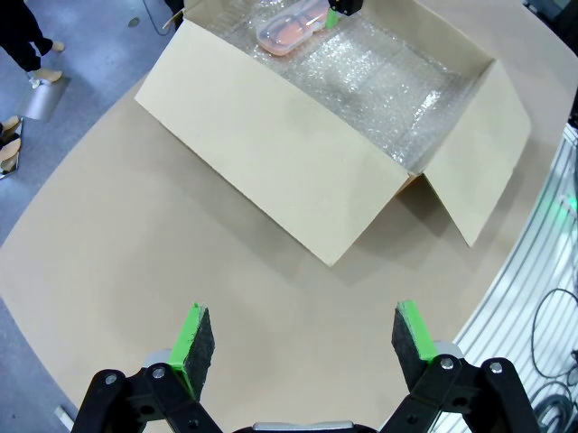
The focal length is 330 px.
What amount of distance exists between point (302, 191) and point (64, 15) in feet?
8.338

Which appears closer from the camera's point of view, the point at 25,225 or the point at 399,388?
the point at 399,388

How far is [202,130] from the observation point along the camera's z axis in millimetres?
369

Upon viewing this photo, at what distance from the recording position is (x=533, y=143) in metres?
0.438

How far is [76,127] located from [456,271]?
1.777 m

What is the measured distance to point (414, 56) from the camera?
1.465 feet

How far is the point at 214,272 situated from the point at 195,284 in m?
0.029

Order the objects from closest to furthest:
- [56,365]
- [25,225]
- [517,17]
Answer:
[56,365] → [25,225] → [517,17]

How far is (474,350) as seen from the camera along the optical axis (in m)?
0.503

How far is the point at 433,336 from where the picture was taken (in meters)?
0.381

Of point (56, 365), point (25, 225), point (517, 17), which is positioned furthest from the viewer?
point (517, 17)

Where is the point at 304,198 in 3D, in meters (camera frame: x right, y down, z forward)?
(0.017, -0.024, 0.347)

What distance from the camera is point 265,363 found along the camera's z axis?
37.5cm

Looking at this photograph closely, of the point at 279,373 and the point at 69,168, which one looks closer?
the point at 279,373

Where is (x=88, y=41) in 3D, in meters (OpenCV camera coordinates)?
(-1.239, -1.123, 1.545)

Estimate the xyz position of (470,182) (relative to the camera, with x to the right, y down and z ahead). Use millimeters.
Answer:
(208, -44, 332)

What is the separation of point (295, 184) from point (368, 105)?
0.581 feet

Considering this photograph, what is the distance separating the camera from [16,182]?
1377 mm

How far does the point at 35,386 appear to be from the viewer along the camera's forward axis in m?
1.162

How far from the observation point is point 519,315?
0.519 m

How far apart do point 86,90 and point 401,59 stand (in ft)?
5.608

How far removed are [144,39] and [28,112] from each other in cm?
85.2
